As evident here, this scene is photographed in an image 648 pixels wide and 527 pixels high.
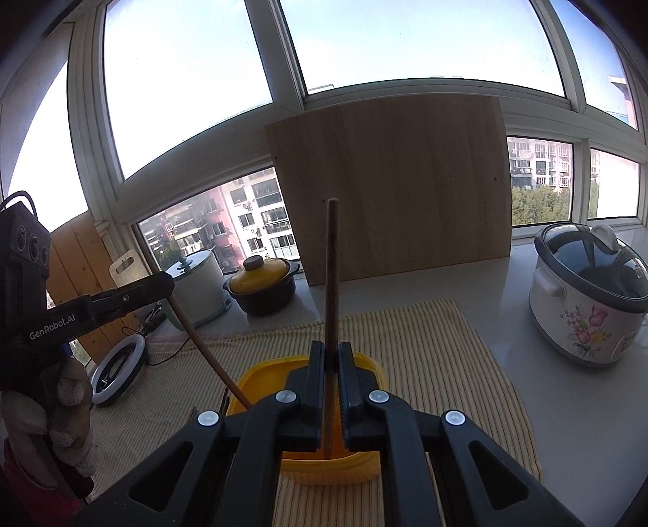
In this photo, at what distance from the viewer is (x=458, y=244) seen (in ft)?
1.780

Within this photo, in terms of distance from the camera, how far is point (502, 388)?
267 mm

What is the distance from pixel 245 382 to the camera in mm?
234

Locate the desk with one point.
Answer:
(587, 410)

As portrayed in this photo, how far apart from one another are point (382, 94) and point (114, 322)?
1.006m

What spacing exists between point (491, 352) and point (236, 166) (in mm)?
668

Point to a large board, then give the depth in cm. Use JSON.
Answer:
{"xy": [389, 187], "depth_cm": 50.3}

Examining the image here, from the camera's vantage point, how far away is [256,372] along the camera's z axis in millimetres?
243

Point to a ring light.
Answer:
(118, 369)

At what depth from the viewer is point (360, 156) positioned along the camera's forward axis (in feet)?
1.571

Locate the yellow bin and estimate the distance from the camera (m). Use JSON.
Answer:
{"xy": [367, 472], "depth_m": 0.190}

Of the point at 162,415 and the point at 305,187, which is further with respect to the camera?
the point at 305,187

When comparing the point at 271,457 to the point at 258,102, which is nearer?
the point at 271,457

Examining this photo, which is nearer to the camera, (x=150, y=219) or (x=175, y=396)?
(x=175, y=396)

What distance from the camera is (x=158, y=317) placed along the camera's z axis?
0.664 meters

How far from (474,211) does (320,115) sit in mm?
410

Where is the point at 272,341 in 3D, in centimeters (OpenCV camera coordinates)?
(-10.7, 11.9, 48.5)

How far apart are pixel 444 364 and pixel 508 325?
15.9 cm

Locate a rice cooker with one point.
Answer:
[589,300]

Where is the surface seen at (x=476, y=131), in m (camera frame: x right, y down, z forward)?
(0.336, -0.337, 0.406)

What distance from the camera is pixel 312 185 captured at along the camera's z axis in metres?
0.522

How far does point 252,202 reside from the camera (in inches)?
26.19
